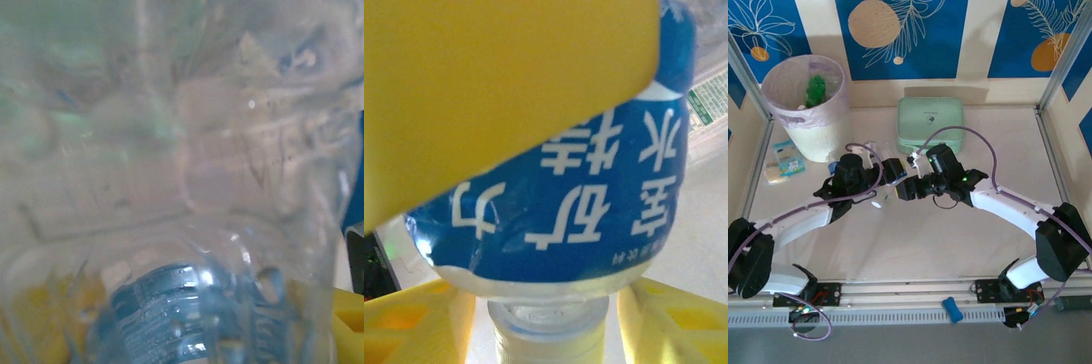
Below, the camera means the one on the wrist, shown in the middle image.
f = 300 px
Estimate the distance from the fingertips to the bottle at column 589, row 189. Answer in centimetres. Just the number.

4.8

